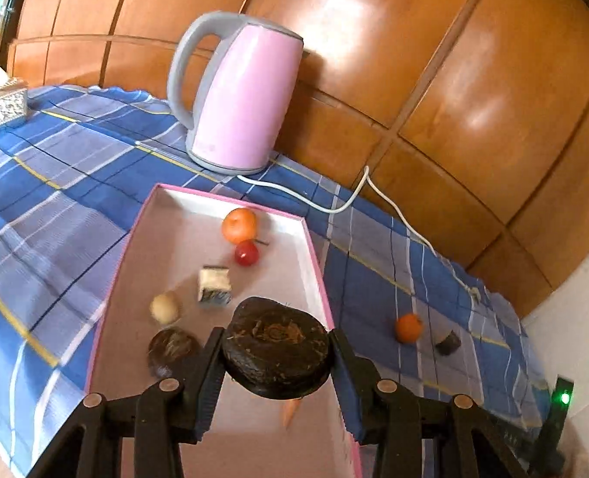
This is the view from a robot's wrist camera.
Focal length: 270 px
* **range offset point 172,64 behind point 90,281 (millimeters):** 88
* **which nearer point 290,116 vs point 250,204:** point 250,204
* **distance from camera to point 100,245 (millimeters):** 207
